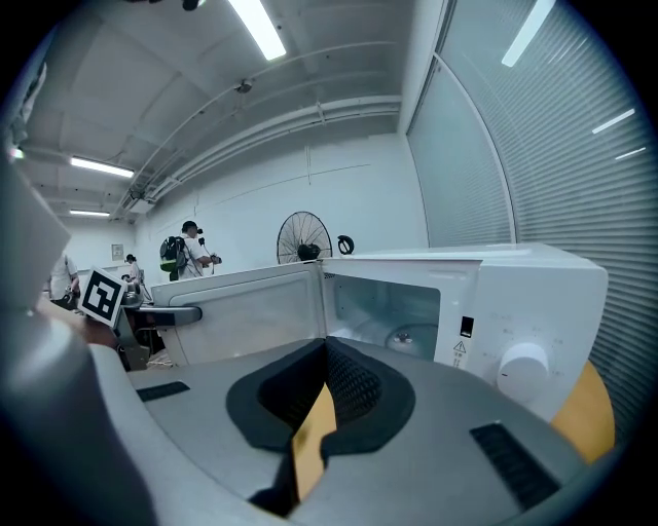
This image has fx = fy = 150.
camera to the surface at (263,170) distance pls The estimated depth of the surface at (263,170) from the camera is 217.3cm.
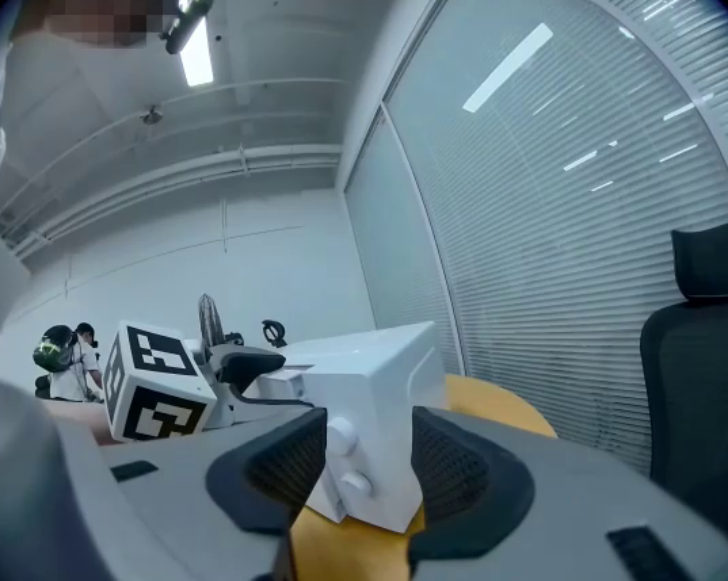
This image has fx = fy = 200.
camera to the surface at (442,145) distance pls The estimated depth of the surface at (442,145) from the camera is 81.5cm.
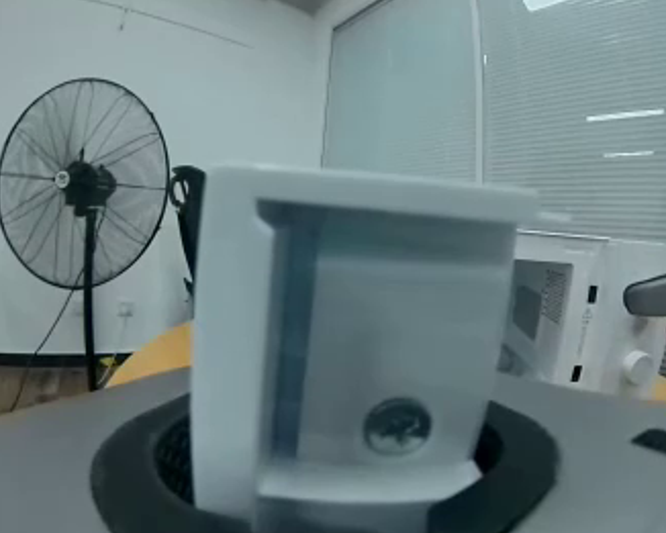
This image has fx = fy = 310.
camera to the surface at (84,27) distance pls The estimated depth of the surface at (84,27) from the camera is 108.5cm.
